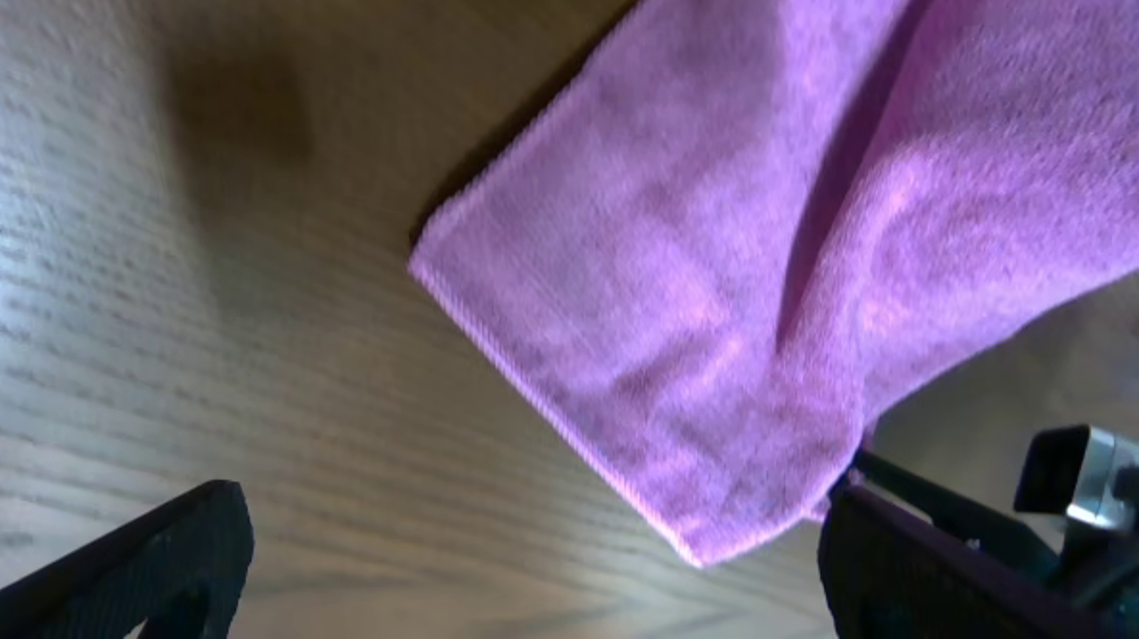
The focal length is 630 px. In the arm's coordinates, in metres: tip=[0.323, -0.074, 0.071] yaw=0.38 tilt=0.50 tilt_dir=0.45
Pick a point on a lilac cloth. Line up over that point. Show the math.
Lilac cloth: pixel (817, 187)
Going straight down, the gripper lands at: (372, 307)
Offset right in the image ≈ 0.155 m
Offset up in the image ≈ 0.017 m
Image right, in the arm's axes = (cos(yaw), sin(yaw)) = (cos(0.38), sin(0.38)) = (0.929, 0.371)
Image up, in the arm's axes = (-sin(yaw), cos(yaw)) = (-0.371, 0.929)
Move = offset right * image right + offset up * image up = 0.155 * (0.929, 0.371) + 0.017 * (-0.371, 0.929) = (0.138, 0.073) m
Target = tip + move = (0.323, -0.074) + (0.138, 0.073) = (0.461, -0.001) m
Distance to move = sqrt(0.138^2 + 0.073^2) = 0.156 m
Already lined up (within 0.02 m)? 0.156 >= 0.02, so no
